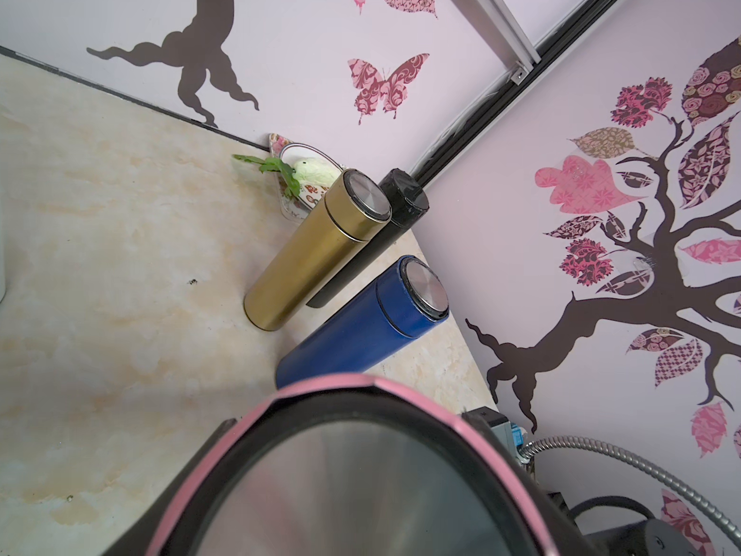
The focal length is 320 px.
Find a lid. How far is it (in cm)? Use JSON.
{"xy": [409, 201], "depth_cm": 35.2}
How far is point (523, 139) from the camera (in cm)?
74.4
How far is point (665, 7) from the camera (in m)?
0.576
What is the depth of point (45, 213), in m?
0.323
